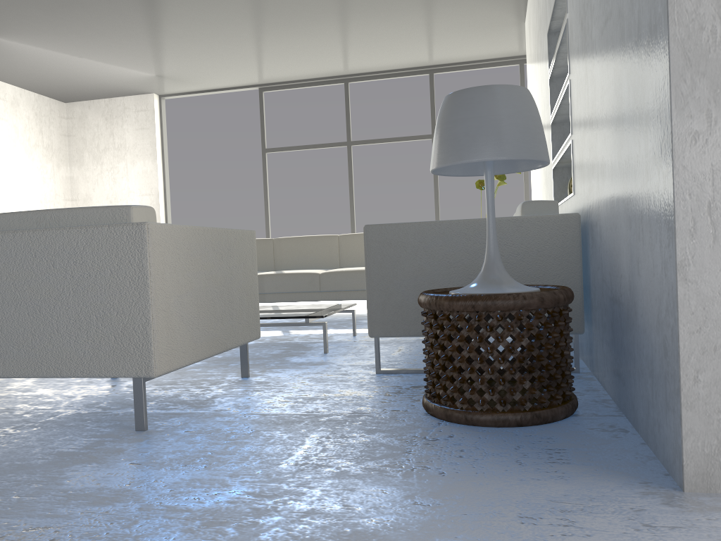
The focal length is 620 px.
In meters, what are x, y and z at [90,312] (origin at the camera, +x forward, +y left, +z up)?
(1.78, 0.77, -0.12)

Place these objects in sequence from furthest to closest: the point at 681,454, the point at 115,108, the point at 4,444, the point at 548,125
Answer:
the point at 115,108 → the point at 548,125 → the point at 4,444 → the point at 681,454

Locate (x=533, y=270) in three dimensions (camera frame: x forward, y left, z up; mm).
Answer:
(2285, -633, -1)

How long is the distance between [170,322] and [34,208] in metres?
6.16

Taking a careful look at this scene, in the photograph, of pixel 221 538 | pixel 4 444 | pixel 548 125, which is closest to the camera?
pixel 221 538

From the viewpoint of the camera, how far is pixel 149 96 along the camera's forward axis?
740 centimetres

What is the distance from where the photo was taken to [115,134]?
751cm

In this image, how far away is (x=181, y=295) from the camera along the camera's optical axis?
1903mm

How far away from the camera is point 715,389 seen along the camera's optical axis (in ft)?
3.80

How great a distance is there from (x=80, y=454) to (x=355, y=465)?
722 mm

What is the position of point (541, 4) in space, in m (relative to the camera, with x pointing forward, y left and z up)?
(3.88, -1.12, 1.65)

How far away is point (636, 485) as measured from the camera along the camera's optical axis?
122cm

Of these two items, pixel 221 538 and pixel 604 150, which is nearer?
pixel 221 538

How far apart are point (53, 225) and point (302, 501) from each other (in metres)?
1.20

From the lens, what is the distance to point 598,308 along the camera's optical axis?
82.4 inches

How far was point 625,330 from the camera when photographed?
1.66 metres

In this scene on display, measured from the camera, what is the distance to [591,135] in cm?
211

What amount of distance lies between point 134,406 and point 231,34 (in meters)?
4.59

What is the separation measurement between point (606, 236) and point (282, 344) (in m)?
2.04

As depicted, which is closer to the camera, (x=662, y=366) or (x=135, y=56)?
(x=662, y=366)

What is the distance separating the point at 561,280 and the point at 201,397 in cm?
135

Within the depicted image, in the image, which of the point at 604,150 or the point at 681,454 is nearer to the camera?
the point at 681,454

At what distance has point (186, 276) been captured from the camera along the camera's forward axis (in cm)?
194
